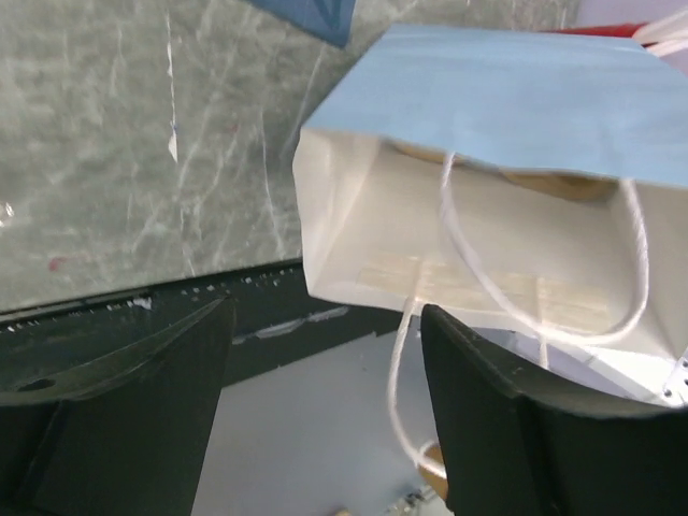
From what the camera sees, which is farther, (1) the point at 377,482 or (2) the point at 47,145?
(1) the point at 377,482

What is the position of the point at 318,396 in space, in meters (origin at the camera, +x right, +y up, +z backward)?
(-0.030, -0.172, -0.534)

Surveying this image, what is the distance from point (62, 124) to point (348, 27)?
0.259m

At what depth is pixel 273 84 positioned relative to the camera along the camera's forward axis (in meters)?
0.370

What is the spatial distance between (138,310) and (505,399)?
1.156ft

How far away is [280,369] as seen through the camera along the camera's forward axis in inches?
18.84

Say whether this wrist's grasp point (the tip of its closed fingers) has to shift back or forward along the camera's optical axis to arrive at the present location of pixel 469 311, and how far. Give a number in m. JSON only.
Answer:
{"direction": "forward", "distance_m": 0.101}

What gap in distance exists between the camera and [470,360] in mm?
93

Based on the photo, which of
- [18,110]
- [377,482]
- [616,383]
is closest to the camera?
[18,110]

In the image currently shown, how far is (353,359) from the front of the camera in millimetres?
553

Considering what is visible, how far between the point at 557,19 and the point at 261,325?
0.590 meters

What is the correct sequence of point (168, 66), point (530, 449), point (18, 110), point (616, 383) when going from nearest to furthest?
1. point (530, 449)
2. point (18, 110)
3. point (168, 66)
4. point (616, 383)

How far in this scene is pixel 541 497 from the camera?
0.065m

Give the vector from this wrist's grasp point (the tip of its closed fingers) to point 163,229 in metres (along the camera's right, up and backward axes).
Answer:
(-0.144, 0.044, -0.204)

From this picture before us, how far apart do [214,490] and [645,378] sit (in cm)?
47.4

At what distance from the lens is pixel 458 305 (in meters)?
0.253

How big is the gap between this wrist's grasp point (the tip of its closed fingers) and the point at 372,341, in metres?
0.427

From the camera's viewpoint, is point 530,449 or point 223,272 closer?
point 530,449

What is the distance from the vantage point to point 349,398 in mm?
576

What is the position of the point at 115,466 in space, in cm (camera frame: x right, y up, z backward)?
(-4.1, -3.7, -7.5)

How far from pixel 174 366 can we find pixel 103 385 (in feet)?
0.082

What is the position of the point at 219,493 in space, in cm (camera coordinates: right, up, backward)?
(-14.3, -27.1, -48.5)

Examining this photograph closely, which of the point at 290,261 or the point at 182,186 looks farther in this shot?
the point at 290,261

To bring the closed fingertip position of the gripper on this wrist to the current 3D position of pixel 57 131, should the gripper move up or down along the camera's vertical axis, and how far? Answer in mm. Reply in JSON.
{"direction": "up", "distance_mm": 107}

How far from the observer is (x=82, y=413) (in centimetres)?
6.5

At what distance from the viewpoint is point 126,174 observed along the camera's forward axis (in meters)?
0.322

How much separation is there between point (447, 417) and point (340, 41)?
0.376m
